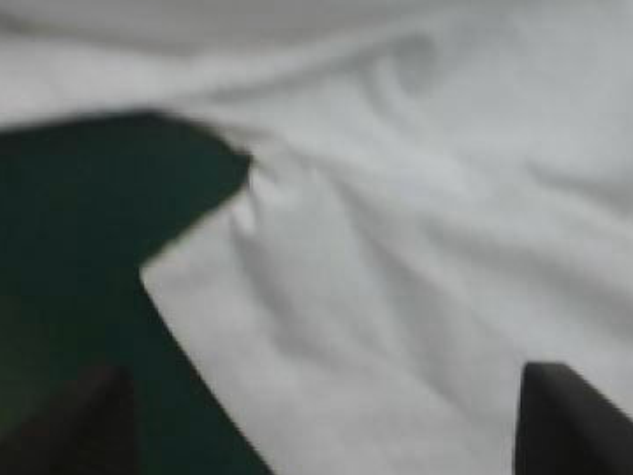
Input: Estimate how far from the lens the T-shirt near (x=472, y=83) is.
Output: 0.282 meters
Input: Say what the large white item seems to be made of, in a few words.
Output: fabric
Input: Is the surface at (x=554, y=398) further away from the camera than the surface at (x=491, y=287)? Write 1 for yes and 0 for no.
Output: 0
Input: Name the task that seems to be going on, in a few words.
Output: handling or folding a white garment
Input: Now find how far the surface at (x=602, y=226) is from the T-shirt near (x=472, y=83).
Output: 0.064 meters
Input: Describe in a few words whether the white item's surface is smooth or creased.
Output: creased and wrinkled
